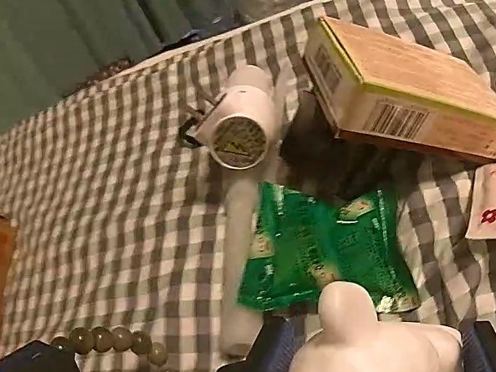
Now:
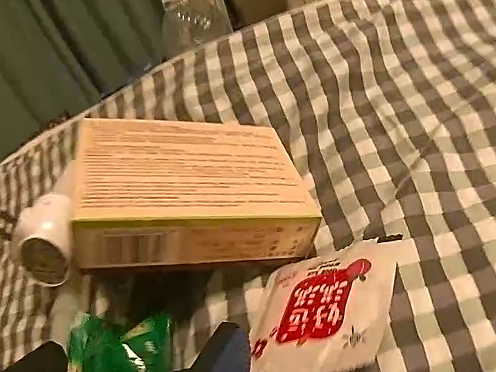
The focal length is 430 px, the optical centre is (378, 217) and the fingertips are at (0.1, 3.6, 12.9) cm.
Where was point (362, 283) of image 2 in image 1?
out of view
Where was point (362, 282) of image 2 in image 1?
out of view
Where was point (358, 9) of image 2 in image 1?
out of view
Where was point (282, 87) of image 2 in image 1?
[461, 32]
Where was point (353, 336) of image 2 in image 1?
out of view
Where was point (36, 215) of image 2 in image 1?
[235, 99]
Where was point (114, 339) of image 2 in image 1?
[334, 214]
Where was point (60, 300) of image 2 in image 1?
[236, 186]
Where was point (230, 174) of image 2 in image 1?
[456, 82]
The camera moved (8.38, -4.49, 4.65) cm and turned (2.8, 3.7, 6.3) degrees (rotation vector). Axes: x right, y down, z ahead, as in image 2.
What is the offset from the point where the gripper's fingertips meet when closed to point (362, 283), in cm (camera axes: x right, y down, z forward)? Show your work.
Same point in image 1: out of view, so can't triangulate
Estimated depth ≈ 14.9 cm
Right of the camera = (x - centre x) * depth / focal length = (362 - 378) * 14.9 / 430 = -0.6 cm
Down from the camera = (y - centre y) * depth / focal length = (283 - 217) * 14.9 / 430 = 2.3 cm
From the fingertips = (right, down, depth) - fingertips = (-0.6, 2.3, 14.9) - (0.1, 3.6, 12.9) = (-0.7, -1.3, 2.0) cm
Between the fingers? no
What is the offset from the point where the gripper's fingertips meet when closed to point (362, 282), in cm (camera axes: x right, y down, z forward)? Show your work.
Same point in image 1: out of view, so can't triangulate
Estimated depth ≈ 14.9 cm
Right of the camera = (x - centre x) * depth / focal length = (362 - 378) * 14.9 / 430 = -0.6 cm
Down from the camera = (y - centre y) * depth / focal length = (282 - 217) * 14.9 / 430 = 2.3 cm
From the fingertips = (right, down, depth) - fingertips = (-0.6, 2.3, 14.9) - (0.1, 3.6, 12.9) = (-0.7, -1.3, 2.0) cm
Between the fingers? no
